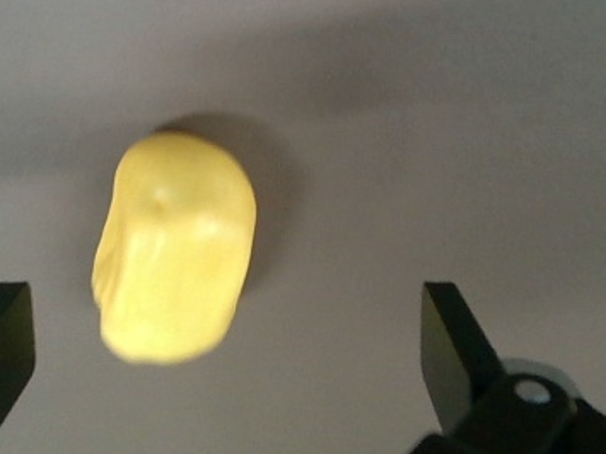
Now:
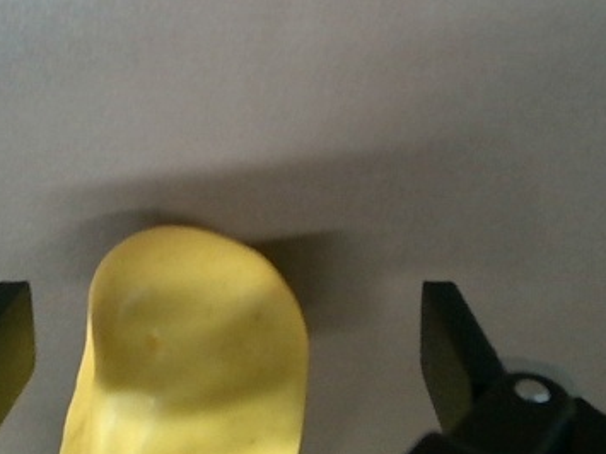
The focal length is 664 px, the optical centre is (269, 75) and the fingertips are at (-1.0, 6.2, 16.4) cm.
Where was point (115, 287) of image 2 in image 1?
[130, 192]
